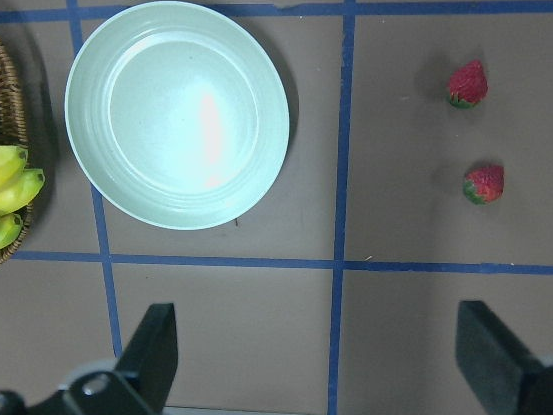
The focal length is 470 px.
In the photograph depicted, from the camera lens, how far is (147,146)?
1.410 feet

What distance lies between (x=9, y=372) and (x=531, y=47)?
0.635 meters

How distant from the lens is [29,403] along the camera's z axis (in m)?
0.546

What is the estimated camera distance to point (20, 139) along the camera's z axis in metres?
0.408

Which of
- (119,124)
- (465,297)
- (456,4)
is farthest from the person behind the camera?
(465,297)

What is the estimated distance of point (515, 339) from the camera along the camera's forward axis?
118 mm

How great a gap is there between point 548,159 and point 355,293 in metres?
0.216

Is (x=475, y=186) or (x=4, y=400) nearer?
(x=4, y=400)

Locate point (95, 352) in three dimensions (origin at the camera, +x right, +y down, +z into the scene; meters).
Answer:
(-0.201, 0.161, 0.526)

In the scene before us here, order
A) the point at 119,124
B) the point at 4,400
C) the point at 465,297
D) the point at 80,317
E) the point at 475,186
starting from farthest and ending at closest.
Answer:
1. the point at 80,317
2. the point at 465,297
3. the point at 119,124
4. the point at 475,186
5. the point at 4,400

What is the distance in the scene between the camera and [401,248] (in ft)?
1.478

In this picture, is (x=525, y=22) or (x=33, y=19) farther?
(x=33, y=19)

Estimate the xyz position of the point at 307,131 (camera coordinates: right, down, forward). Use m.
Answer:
(0.028, -0.068, 0.418)

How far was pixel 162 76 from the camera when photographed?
0.407m

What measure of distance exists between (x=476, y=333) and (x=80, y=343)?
1.619ft

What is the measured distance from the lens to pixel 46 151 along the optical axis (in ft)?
1.466

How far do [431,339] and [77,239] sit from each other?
376 millimetres

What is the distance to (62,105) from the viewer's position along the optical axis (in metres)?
0.430

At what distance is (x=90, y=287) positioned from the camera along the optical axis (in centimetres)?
49.7

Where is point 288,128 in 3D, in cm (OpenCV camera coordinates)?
(1.0, -6.8, 40.0)

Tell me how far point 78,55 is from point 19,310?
0.296 m

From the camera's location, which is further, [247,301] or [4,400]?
[247,301]

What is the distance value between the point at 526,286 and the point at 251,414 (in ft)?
1.066
